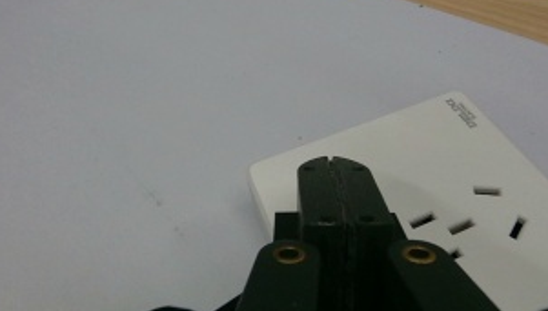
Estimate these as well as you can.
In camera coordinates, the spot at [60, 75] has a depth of 22 cm.
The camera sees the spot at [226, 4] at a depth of 24 cm.
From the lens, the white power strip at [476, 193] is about 12 cm away.
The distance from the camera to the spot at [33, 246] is 15 cm.
